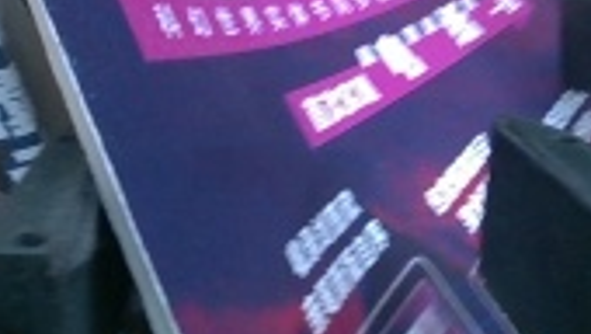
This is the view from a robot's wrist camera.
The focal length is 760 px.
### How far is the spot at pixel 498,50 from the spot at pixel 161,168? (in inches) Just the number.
5.0

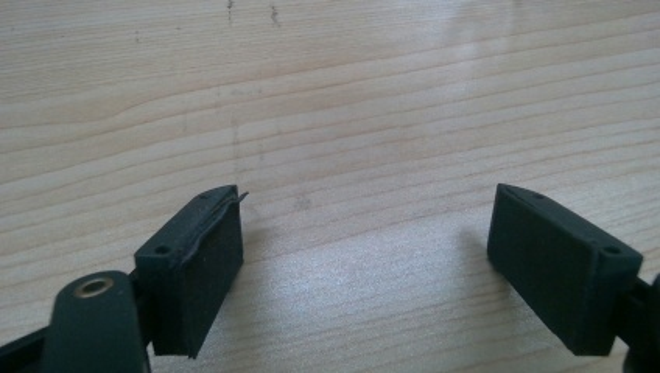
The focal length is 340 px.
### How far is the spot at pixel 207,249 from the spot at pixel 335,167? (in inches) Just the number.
2.5

